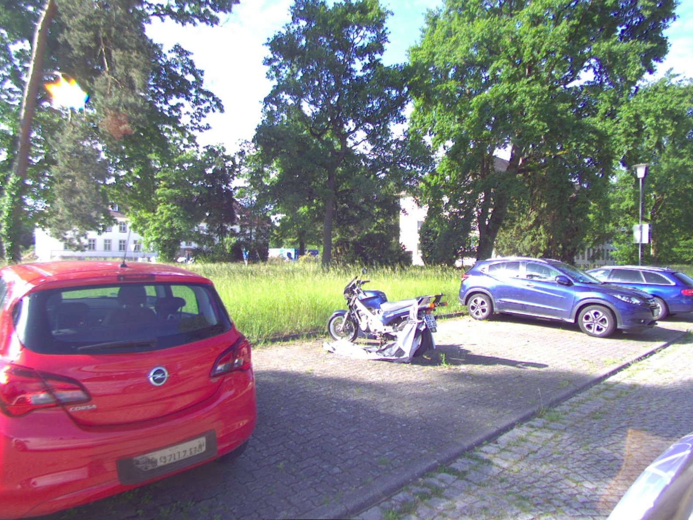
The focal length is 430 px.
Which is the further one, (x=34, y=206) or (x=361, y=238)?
(x=361, y=238)

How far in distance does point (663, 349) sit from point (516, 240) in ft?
139

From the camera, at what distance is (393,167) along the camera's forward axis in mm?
24334

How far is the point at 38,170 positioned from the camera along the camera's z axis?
22.4m

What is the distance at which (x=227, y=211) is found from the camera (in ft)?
164

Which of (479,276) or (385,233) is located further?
(385,233)

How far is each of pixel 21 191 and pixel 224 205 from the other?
26693 millimetres

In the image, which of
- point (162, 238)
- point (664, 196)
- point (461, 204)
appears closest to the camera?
point (461, 204)

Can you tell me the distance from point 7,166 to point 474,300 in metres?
25.8

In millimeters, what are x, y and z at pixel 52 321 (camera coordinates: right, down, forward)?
(-2887, 582, 4031)

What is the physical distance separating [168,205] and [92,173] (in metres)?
29.3

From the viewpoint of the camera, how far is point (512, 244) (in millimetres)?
49187

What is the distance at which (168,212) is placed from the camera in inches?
1761

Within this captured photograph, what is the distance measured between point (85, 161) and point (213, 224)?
103ft

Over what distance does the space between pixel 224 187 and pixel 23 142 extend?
104 ft

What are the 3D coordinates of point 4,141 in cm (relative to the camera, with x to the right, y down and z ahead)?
(-1771, -588, 2098)

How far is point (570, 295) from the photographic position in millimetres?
9814

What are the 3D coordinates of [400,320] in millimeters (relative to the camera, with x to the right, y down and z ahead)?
(836, 905, 6782)

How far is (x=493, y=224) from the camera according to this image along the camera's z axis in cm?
3263

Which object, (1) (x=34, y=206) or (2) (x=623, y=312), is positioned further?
(1) (x=34, y=206)

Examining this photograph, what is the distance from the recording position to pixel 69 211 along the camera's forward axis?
17771 mm

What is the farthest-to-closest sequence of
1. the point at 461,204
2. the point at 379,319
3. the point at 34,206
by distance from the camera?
the point at 461,204
the point at 34,206
the point at 379,319

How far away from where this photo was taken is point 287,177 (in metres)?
26.5
